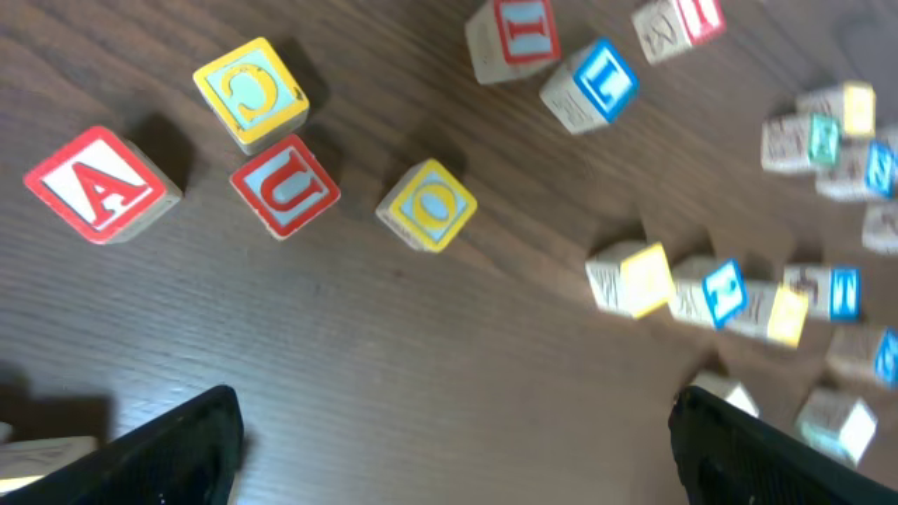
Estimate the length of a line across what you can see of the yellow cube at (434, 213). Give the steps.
Real span ≈ 3.2 cm
Opposite edges: (400, 182), (456, 233)
Span in pixels = √((456 − 400)² + (233 − 182)²) = 76 px
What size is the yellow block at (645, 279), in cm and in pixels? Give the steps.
Real span ≈ 3.1 cm
Opposite edges: (637, 253), (655, 308)
Span in pixels = √((655 − 637)² + (308 − 253)²) = 58 px
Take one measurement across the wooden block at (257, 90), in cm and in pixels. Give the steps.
Real span ≈ 3.0 cm
Opposite edges: (219, 117), (287, 70)
Span in pixels = √((287 − 219)² + (117 − 70)²) = 83 px
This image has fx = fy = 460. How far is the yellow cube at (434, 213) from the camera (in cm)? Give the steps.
Depth = focal length × real span ÷ span in pixels = 460 × 3.2 ÷ 76 = 19.4 cm
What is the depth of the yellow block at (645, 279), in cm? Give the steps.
Depth = focal length × real span ÷ span in pixels = 460 × 3.1 ÷ 58 = 24.6 cm
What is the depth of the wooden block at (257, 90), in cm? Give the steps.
Depth = focal length × real span ÷ span in pixels = 460 × 3.0 ÷ 83 = 16.6 cm
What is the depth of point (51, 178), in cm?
14.7
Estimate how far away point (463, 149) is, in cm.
22.9
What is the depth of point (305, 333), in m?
0.21
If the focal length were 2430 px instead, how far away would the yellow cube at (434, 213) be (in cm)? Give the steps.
Depth = focal length × real span ÷ span in pixels = 2430 × 3.2 ÷ 76 = 102.3 cm
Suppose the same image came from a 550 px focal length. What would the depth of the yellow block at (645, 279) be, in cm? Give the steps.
Depth = focal length × real span ÷ span in pixels = 550 × 3.1 ÷ 58 = 29.4 cm
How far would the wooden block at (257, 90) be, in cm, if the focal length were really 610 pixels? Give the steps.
Depth = focal length × real span ÷ span in pixels = 610 × 3.0 ÷ 83 = 22.0 cm
